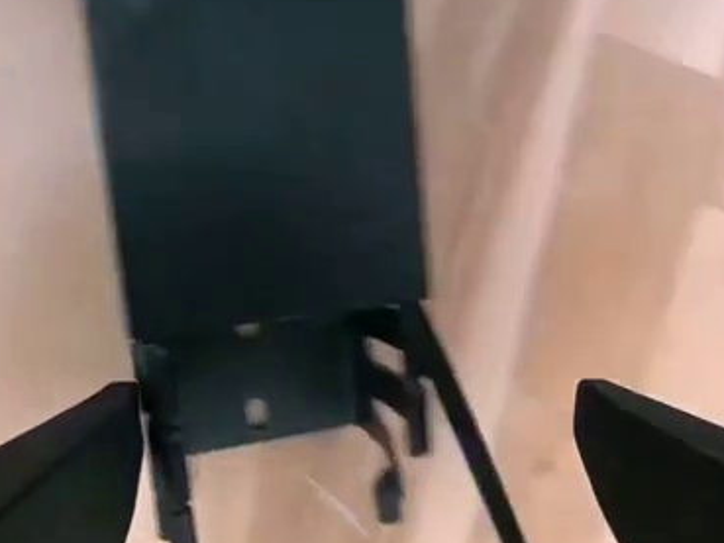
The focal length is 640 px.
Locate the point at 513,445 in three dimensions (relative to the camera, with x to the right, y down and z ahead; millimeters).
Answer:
(42, 50, 182)

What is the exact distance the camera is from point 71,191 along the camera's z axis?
13.4 centimetres

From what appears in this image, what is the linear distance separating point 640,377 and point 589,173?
6.4 cm

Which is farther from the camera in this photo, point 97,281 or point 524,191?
point 524,191

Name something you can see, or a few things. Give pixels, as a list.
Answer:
- thin black ziptie [487,479]

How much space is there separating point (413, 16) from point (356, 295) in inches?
3.38

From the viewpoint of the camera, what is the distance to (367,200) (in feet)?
0.34

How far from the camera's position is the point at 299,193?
101 mm

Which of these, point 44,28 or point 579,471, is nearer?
point 44,28

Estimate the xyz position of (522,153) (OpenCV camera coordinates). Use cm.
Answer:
(4.2, -3.1, 17.4)

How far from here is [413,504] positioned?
17.2 cm

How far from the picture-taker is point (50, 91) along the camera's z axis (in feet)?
0.43

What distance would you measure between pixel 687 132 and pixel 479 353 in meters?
0.09

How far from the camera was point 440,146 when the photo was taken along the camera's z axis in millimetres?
165

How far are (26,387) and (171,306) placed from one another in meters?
0.06

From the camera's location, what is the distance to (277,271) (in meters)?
0.10

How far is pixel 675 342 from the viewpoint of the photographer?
0.20m

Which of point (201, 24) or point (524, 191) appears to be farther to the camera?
point (524, 191)
